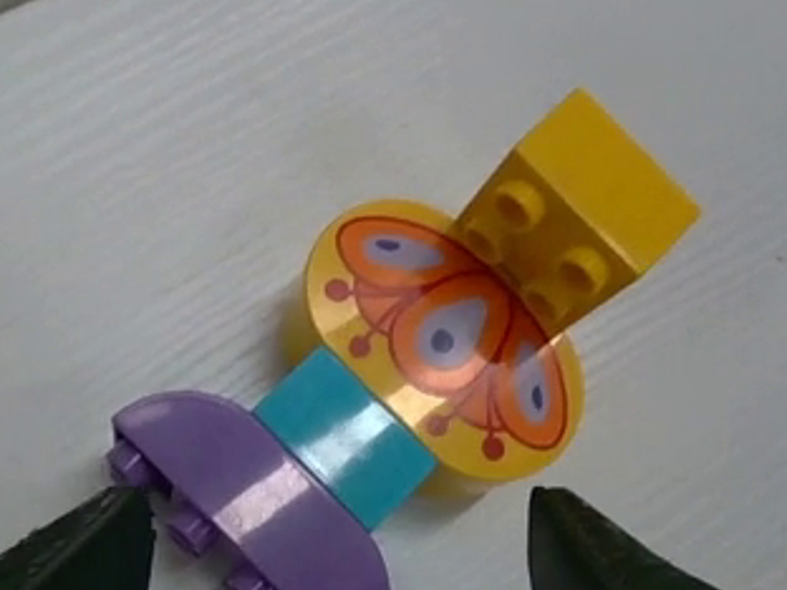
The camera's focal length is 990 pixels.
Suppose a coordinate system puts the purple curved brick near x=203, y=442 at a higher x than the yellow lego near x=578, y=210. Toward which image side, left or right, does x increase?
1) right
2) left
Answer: 2
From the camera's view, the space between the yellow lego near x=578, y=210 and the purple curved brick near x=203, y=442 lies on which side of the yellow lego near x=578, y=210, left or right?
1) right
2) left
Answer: 2
